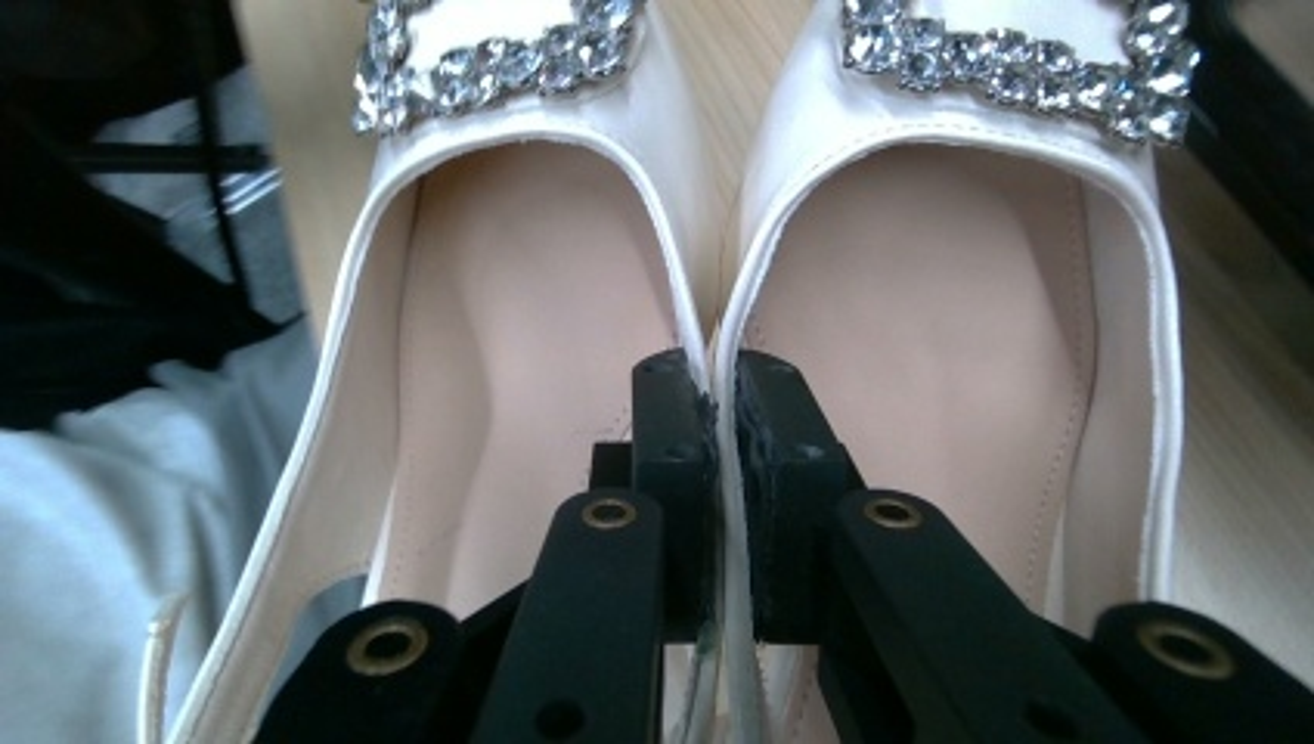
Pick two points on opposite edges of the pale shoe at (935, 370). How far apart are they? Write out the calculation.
Real size: about 7.3 cm
Endpoints: (714, 370), (1179, 370)
Size in pixels = 1179 - 714 = 465 px
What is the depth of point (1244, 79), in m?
0.219
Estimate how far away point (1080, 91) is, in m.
0.111
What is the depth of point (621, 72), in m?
0.139
